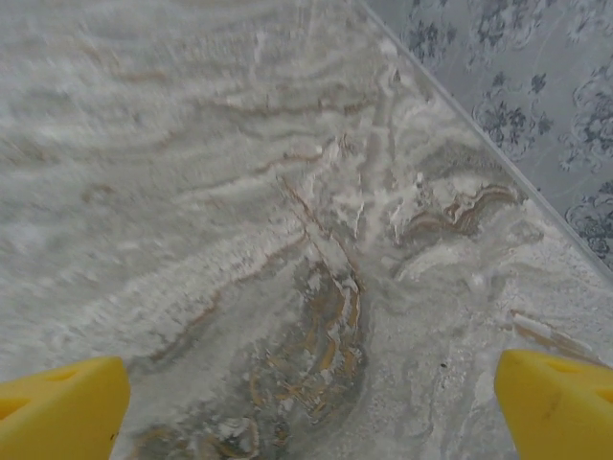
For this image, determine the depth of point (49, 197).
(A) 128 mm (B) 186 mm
B
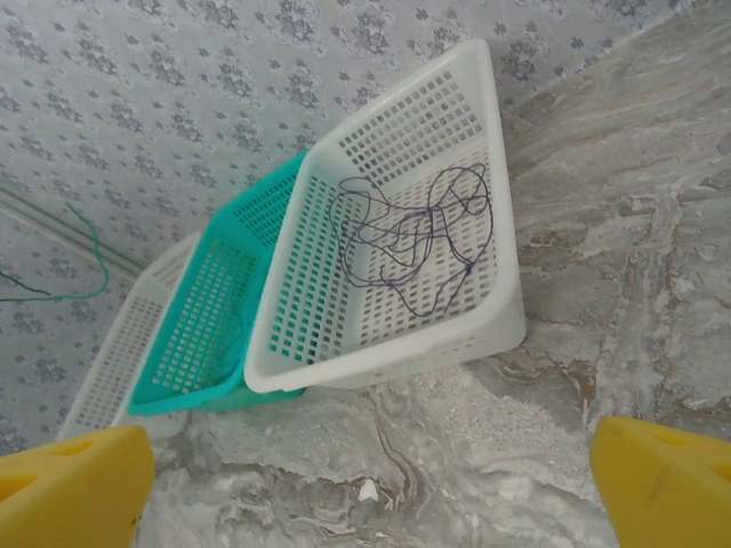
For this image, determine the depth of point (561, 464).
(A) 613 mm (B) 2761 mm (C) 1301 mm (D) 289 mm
D
